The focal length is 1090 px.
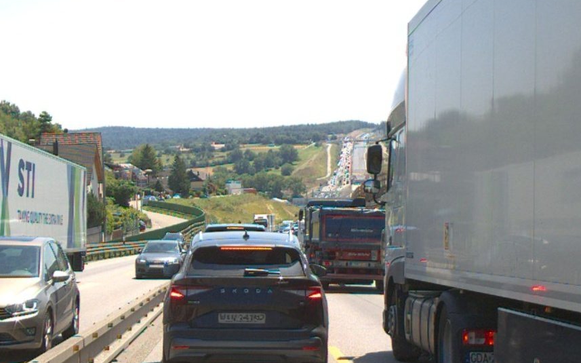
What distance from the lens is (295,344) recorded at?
1101cm

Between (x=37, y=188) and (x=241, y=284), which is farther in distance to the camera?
(x=37, y=188)

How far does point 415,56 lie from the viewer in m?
12.7

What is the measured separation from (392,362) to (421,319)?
1499 mm

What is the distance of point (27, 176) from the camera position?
29453 millimetres

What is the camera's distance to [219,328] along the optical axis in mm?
11012

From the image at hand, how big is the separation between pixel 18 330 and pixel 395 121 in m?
5.85

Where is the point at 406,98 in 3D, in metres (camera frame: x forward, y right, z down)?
(13.78, 1.44, -0.98)

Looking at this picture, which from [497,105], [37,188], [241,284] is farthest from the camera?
[37,188]

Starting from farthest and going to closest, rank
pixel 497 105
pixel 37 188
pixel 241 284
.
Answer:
pixel 37 188 > pixel 241 284 > pixel 497 105

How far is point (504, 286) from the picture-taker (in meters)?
8.57

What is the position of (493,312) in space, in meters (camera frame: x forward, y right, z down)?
(9.99, 1.85, 1.13)

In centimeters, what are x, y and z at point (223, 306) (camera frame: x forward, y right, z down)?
(1103, -68, 121)

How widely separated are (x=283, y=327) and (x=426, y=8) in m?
3.67

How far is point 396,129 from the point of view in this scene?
49.9 feet

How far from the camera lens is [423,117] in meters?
12.1

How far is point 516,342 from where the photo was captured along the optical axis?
9778 millimetres

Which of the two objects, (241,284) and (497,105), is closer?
(497,105)

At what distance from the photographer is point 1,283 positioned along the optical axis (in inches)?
596

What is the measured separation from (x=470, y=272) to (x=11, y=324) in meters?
7.27

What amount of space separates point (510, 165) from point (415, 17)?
15.1 ft

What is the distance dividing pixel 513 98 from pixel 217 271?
402 cm
